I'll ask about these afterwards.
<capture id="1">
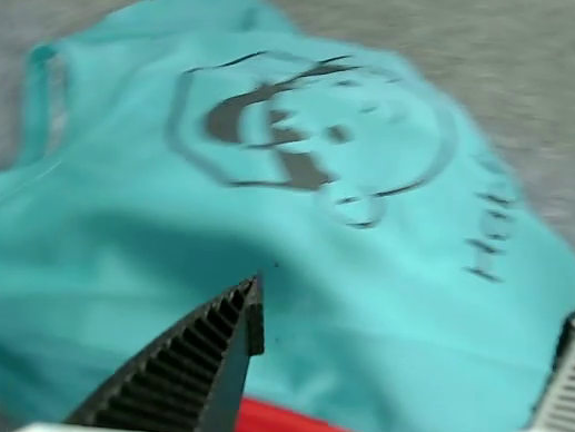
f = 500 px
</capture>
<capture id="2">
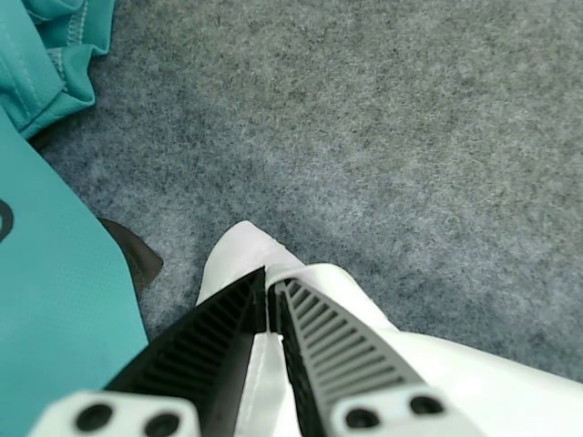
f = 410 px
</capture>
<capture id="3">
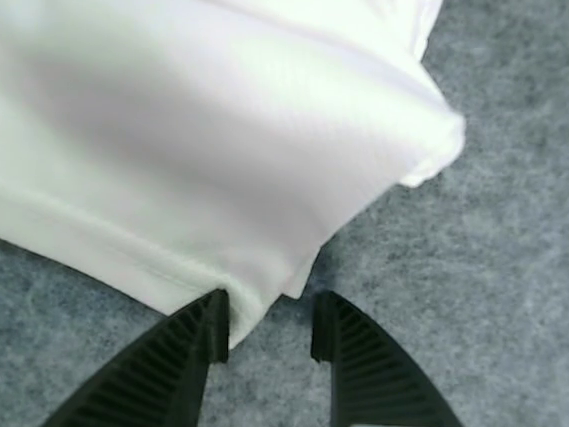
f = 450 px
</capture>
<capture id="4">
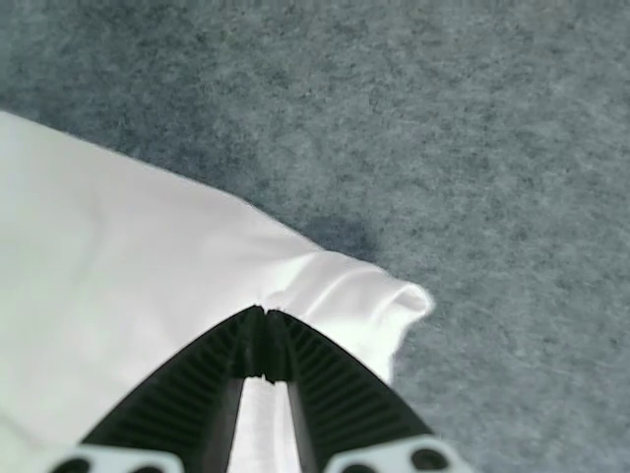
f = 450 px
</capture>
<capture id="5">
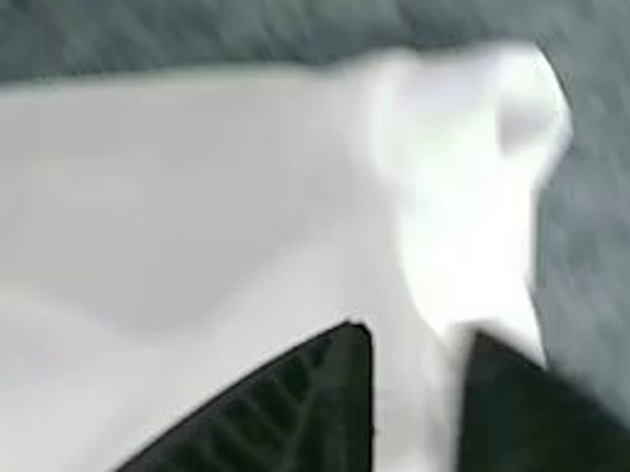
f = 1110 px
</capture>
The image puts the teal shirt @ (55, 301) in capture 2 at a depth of 4.8 inches.
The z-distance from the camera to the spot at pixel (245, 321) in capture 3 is 4.7 inches.
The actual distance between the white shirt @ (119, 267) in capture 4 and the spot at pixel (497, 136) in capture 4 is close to 6.1 inches.
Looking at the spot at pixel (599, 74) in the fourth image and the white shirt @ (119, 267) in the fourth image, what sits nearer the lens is the white shirt @ (119, 267) in the fourth image.
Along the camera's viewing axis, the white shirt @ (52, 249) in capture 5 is 8.3 inches out.
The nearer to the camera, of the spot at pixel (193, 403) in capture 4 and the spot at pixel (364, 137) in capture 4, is the spot at pixel (193, 403) in capture 4.
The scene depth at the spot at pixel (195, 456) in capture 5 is 4.2 inches.
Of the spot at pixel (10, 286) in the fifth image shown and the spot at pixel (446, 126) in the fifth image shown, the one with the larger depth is the spot at pixel (10, 286) in the fifth image shown.
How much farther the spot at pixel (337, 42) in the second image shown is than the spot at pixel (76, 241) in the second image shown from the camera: 0.9 inches.
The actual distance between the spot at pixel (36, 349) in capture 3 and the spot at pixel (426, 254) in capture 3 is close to 4.3 inches.
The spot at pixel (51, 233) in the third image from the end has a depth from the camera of 4.8 inches.
